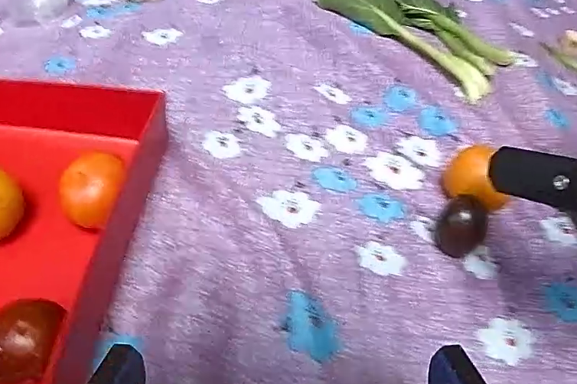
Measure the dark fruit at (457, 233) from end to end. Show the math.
Actual size ≈ 2.8 cm
Endpoints: (445, 253), (479, 200)
Apparent size = √((479 - 445)² + (253 - 200)²) = 63 px
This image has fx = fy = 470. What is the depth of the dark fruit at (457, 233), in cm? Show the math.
Distance = focal length × actual size / apparent size = 470 × 2.8 / 63 = 20.9 cm
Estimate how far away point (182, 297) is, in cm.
17.9
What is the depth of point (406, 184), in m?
0.23
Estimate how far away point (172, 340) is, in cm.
16.6
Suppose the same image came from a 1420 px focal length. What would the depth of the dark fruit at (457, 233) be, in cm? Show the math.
Distance = focal length × actual size / apparent size = 1420 × 2.8 / 63 = 63.1 cm
